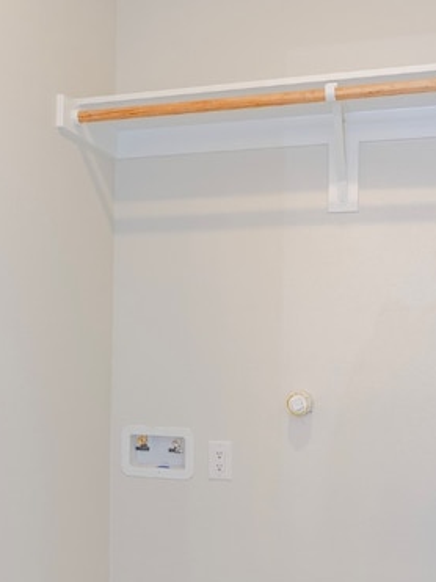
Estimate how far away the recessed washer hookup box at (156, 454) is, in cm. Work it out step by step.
Edge pixels: (121, 454), (191, 454)
Physical span ≈ 22.6 cm
Span in pixels = 191 − 121 = 70 px
Focal length ≈ 680 px
Depth = focal length × physical span / span in pixels = 680 × 22.6 / 70 = 219.5 cm
